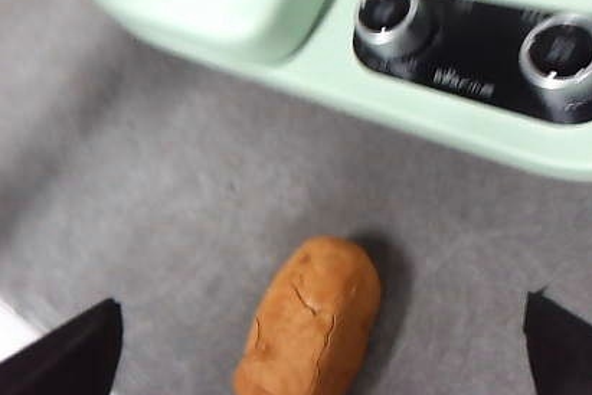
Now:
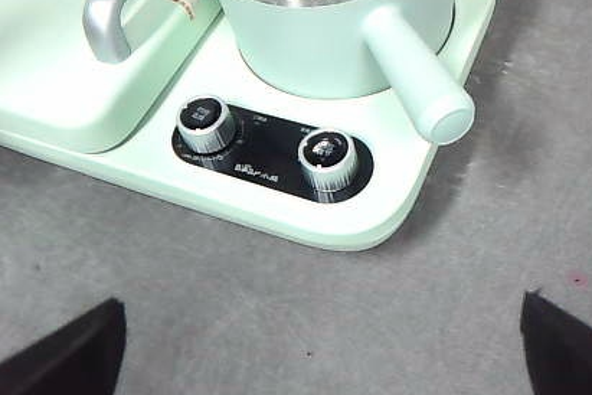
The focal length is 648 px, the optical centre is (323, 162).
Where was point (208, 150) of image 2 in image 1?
[398, 54]
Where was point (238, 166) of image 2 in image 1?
[439, 73]
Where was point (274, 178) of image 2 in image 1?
[488, 88]
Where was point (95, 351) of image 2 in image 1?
on the gripper
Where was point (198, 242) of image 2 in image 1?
[397, 160]
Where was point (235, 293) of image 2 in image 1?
[446, 225]
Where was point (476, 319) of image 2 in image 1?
out of view
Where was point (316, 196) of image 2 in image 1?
[550, 114]
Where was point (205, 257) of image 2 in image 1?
[407, 178]
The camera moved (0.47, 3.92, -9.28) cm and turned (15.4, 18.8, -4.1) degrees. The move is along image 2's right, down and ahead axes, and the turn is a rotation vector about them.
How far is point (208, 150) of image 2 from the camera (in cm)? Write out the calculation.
In image 1: (398, 54)
Lens distortion: small
Corrected for the turn = (398, 54) rotated by (-15.4, -18.8, 4.1) degrees = (183, 228)
Parallax in y = 228 - 150 = 78 px
Pixels from centre = 228 - 162 = 66 px
Depth = (focal length * move down - pixels from centre * move ahead) / parallax = (648 * 3.92 - 66 * (-9.28)) / 78 = (2540.16 - (-612.48)) / 78 = 3152.64 / 78 = 40.4 cm
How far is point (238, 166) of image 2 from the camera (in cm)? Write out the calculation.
In image 1: (439, 73)
Lens distortion: small
Corrected for the turn = (439, 73) rotated by (-15.4, -18.8, 4.1) degrees = (223, 250)
Parallax in y = 250 - 166 = 84 px
Pixels from centre = 250 - 162 = 88 px
Depth = (focal length * move down - pixels from centre * move ahead) / parallax = (648 * 3.92 - 88 * (-9.28)) / 84 = (2540.16 - (-816.64)) / 84 = 3356.8 / 84 = 40.0 cm
